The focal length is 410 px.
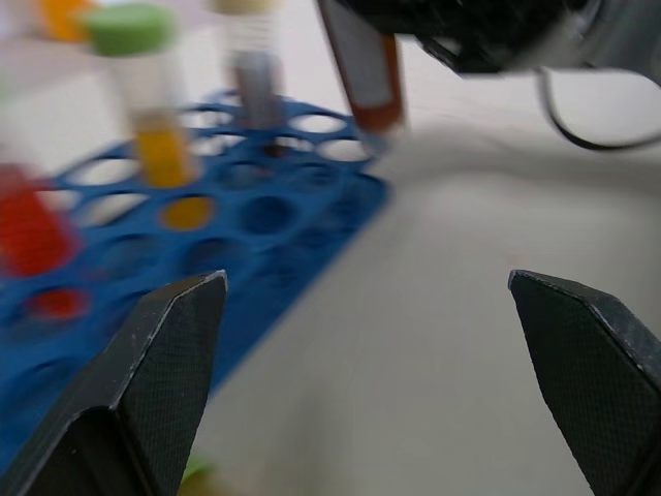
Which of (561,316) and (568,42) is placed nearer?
(561,316)

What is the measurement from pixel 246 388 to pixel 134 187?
116 mm

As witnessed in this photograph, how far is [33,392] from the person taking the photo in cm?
13.4

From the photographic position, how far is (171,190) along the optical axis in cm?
20.6

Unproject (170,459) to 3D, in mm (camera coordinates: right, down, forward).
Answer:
(-27, 35, 67)

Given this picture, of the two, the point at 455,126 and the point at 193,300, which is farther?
the point at 455,126

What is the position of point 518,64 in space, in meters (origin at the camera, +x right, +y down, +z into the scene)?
(0.090, -0.089, 0.197)

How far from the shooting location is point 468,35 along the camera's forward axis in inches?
7.58

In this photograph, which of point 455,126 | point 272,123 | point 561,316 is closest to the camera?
point 561,316

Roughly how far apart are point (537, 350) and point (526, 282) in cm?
1.5

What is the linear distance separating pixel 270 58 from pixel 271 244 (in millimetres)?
117

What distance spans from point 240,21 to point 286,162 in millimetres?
75

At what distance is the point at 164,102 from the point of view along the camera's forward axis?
7.26 inches

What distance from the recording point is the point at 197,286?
84 mm

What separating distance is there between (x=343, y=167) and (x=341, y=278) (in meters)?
0.058

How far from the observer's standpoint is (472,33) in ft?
0.626

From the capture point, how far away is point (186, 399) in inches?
2.91

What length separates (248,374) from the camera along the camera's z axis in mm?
177

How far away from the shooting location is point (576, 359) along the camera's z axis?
0.075 metres

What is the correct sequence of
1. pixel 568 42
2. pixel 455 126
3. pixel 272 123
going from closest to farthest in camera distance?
pixel 568 42 < pixel 272 123 < pixel 455 126

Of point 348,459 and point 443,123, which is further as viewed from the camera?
point 443,123

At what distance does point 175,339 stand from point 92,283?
114 millimetres

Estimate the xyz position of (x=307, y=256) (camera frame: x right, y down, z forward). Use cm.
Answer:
(-1.3, 0.4, 21.6)
